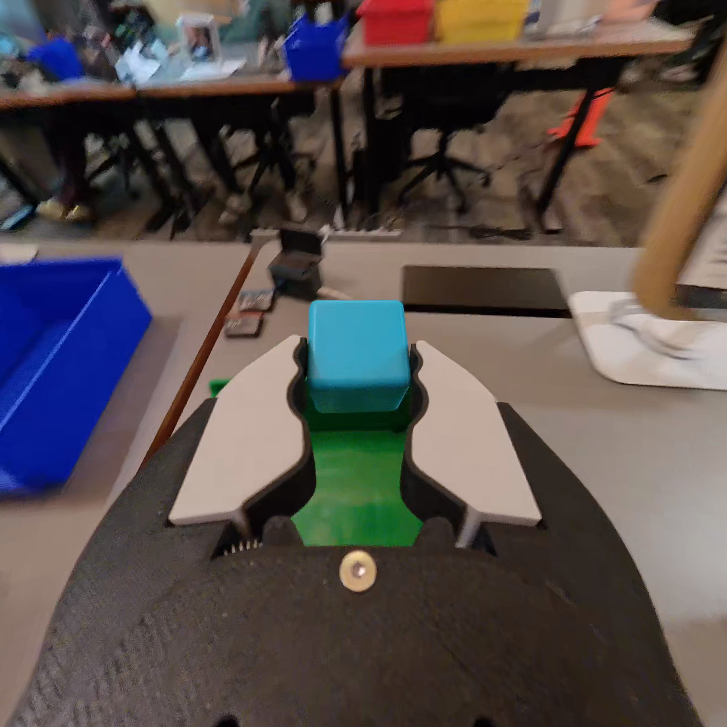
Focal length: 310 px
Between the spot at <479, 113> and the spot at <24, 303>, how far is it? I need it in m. 1.99
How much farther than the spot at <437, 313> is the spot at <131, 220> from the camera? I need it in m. 1.54
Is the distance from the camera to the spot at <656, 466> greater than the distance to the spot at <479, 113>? No
